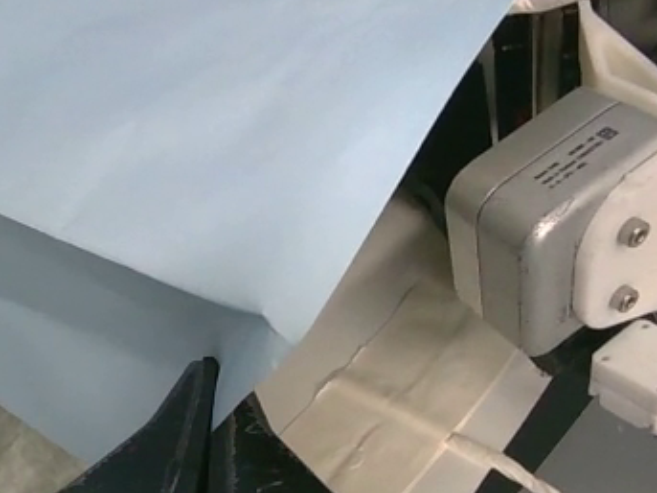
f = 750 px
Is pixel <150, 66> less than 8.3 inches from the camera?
Yes
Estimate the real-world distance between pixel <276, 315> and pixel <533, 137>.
~2.6 inches
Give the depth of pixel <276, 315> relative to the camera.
Estimated at 4.7 inches.
